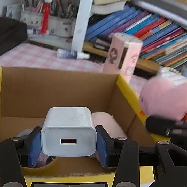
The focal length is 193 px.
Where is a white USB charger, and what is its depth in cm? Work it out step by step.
Location: (68, 133)
Endpoints: (40, 132), (96, 132)
Apparent span = 96 − 40 = 56 px
Physical span ≈ 3.7 cm
Distance from the camera = focal length × physical span ÷ apparent span = 193 × 3.7 ÷ 56 = 12.8 cm
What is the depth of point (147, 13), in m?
0.671
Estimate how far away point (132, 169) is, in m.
0.070
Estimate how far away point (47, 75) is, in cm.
35.7
